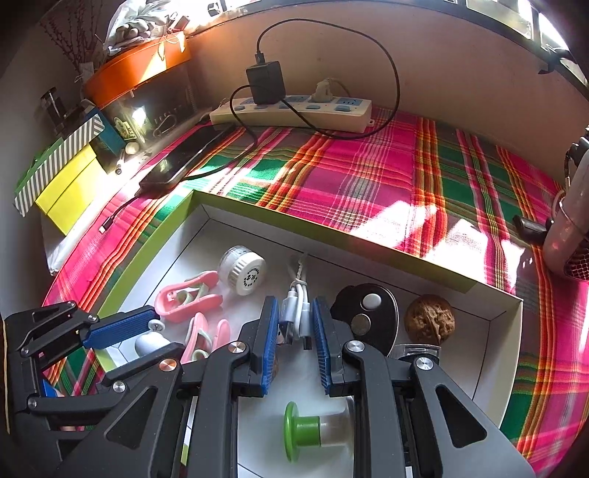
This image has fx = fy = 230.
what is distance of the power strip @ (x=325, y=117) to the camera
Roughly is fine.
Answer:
25 cm, roughly.
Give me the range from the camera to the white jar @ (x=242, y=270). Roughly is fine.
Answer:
Roughly 12 cm from the viewpoint.
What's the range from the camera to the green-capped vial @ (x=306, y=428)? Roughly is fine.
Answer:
Maybe 7 cm.
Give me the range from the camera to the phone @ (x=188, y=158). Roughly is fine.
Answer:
Estimated at 25 cm.
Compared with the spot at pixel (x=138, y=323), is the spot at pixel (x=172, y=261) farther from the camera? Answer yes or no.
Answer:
yes
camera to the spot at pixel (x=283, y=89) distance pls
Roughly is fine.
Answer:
Around 29 cm.
